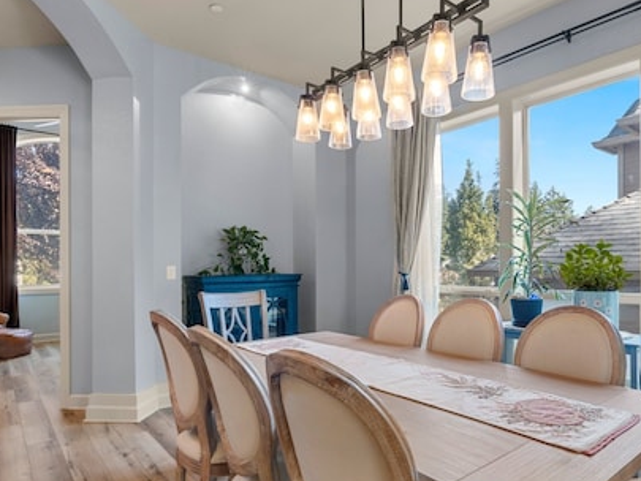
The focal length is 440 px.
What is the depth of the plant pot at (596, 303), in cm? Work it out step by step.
Endpoints: (573, 302), (619, 302)
Actual span ≈ 25.5 cm
Span in pixels = 619 - 573 = 46 px
Distance = focal length × actual span / span in pixels = 440 × 25.5 / 46 = 243.9 cm
